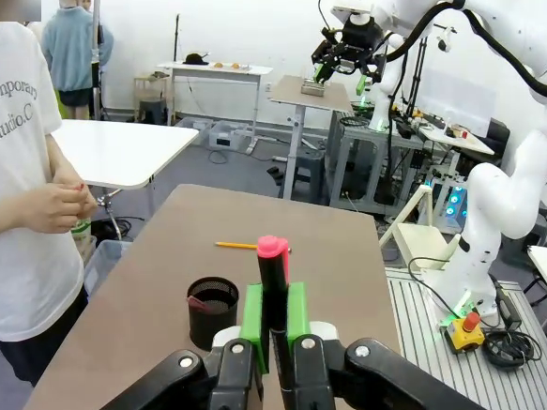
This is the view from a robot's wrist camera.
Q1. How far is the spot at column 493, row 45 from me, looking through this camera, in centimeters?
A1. 54.1

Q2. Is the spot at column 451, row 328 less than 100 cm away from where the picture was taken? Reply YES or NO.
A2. YES

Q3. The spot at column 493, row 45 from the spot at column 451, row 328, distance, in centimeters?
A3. 67.0

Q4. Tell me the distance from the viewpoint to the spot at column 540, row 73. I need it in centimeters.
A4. 53.9

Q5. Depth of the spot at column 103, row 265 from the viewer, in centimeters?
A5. 186.3

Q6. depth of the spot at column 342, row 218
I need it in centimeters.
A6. 95.8

